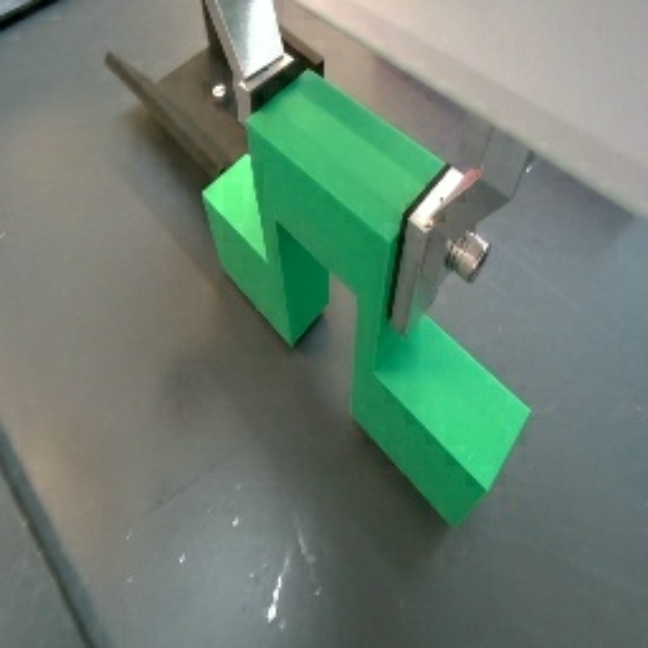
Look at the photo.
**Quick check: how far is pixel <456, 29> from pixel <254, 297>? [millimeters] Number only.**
161

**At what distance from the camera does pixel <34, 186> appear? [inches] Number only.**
10.3

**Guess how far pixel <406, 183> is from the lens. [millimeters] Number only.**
119

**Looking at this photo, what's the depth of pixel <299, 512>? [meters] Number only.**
0.182

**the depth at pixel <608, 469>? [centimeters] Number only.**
19.1

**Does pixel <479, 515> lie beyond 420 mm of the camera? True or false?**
False

